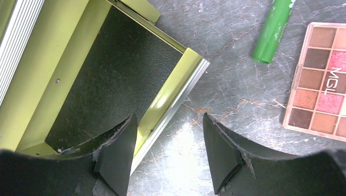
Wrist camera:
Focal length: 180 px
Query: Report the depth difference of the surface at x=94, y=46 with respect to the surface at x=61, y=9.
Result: 9 cm
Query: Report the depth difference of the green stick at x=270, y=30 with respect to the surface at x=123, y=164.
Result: 6 cm
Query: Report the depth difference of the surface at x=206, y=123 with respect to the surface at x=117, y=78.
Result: -8 cm
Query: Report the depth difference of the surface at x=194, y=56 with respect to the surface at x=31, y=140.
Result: -10 cm
